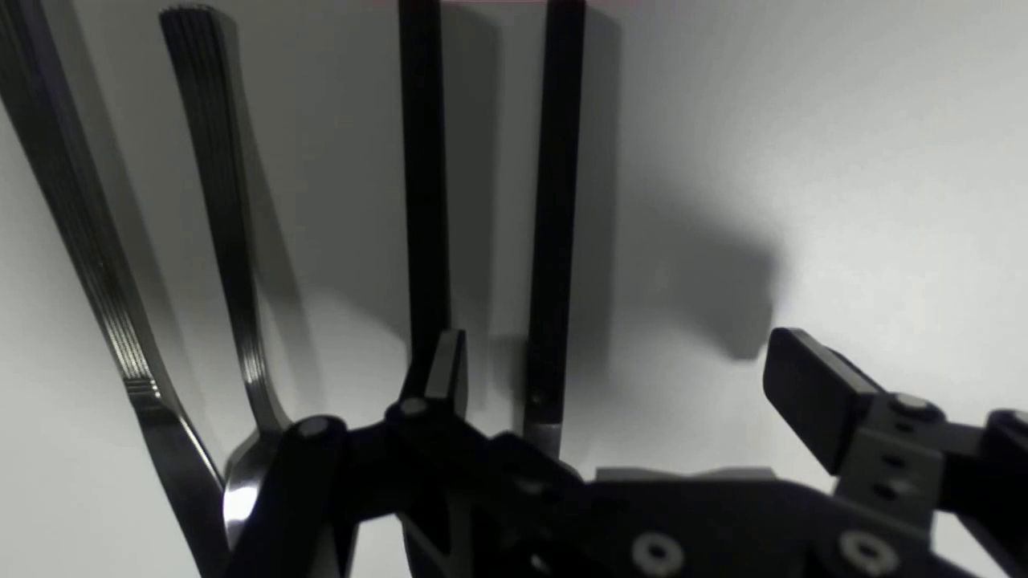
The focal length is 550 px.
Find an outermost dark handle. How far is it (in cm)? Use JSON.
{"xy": [555, 225], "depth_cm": 14.9}
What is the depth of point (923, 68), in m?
0.136
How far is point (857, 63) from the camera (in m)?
0.135
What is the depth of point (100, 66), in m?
0.138
